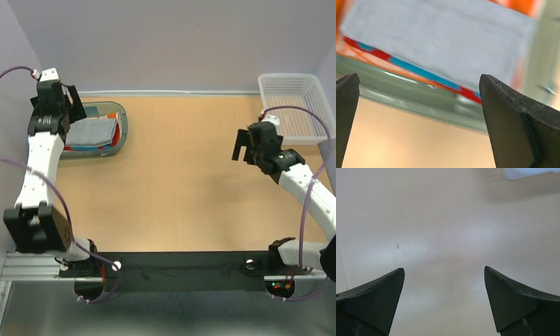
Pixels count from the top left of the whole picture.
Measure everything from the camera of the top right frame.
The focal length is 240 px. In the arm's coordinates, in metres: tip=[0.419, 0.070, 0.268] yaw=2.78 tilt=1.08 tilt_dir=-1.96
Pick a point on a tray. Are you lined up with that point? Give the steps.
Tray: at (552, 17)
Where the gripper would land if lowered vertically: (418, 90)
Gap right in the picture ≈ 0.198 m
Gap up in the picture ≈ 0.103 m
Picture right, in the arm's axes = (cos(yaw), sin(yaw)) = (cos(2.78), sin(2.78)) = (-0.935, 0.354)
Picture up, in the arm's axes = (-sin(yaw), cos(yaw)) = (-0.354, -0.935)
Move = gap right * picture right + gap up * picture up = 0.198 * (-0.935, 0.354) + 0.103 * (-0.354, -0.935) = (-0.222, -0.026) m
New position = tip + move = (0.419, 0.070) + (-0.222, -0.026) = (0.197, 0.044) m
Distance to move = sqrt((-0.222)^2 + (-0.026)^2) = 0.224 m
Lined up (within 0.02 m)? 0.224 >= 0.02, so no
